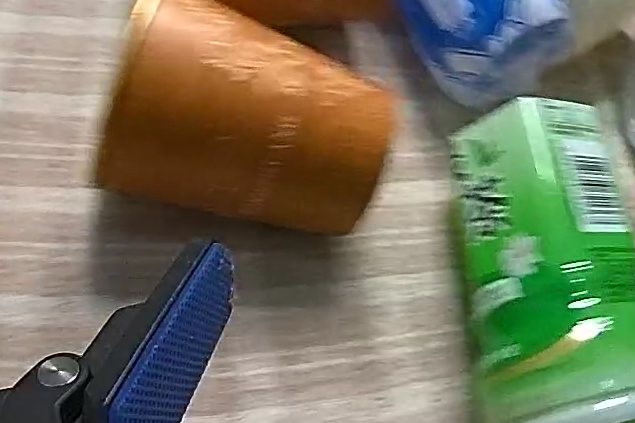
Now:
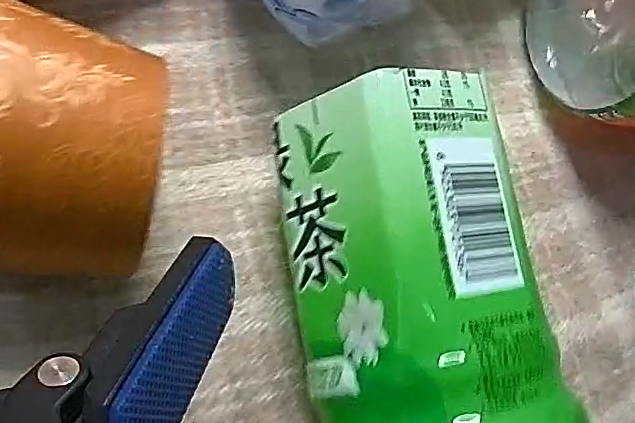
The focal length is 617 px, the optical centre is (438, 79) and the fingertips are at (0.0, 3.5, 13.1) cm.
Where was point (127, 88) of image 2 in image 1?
[373, 93]
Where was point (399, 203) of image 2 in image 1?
[545, 176]
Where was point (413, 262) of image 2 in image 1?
[554, 211]
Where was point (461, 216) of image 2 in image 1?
[584, 185]
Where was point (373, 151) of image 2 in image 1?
[529, 144]
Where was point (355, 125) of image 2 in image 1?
[515, 132]
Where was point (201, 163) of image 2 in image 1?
[391, 180]
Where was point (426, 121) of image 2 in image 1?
[560, 129]
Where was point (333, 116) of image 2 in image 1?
[498, 129]
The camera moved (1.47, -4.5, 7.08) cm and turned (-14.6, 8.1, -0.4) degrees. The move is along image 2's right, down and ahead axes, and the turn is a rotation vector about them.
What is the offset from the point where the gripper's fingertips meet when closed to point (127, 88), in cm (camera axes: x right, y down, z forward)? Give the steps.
In image 1: (373, 93)
Lens distortion: large, but it mostly cancels out here
Without the rotation = (373, 93) rotated by (14.6, -8.1, 0.4) degrees = (280, -70)
Shift in y = -70 - 88 = -158 px
Pixels from centre = -70 - 79 = -149 px
Depth = (focal length * move down - pixels from centre * move ahead) / shift = (617 * (-4.5) - (-149) * 7.08) / (-158) = (-2776.5 - (-1054.92)) / (-158) = -1721.58 / (-158) = 10.9 cm
Right of the camera ≈ -6.1 cm
Down from the camera ≈ 0.2 cm
From the fingertips = (right, down, depth) - fingertips = (-6.1, 0.2, 10.9) - (0.0, 3.5, 13.1) = (-6.1, -3.3, -2.2) cm
Would closing now pinch that exact spot? no
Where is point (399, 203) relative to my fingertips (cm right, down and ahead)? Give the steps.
In image 1: (545, 176)
Lens distortion: small
Without the rotation = (545, 176) rotated by (14.6, -8.1, 0.4) degrees = (456, 18)
Shift in y = 18 - 203 = -185 px
Pixels from centre = 18 - 79 = -61 px
Depth = (focal length * move down - pixels from centre * move ahead) / shift = (617 * (-4.5) - (-61) * 7.08) / (-185) = (-2776.5 - (-431.88)) / (-185) = -2344.62 / (-185) = 12.7 cm
Right of the camera = (x - centre x) * depth / focal length = (399 - 438) * 12.7 / 617 = -0.8 cm
Down from the camera = (y - centre y) * depth / focal length = (203 - 79) * 12.7 / 617 = 2.6 cm
From the fingertips = (right, down, depth) - fingertips = (-0.8, 2.6, 12.7) - (0.0, 3.5, 13.1) = (-0.8, -0.9, -0.4) cm
Would closing now pinch that exact spot? yes
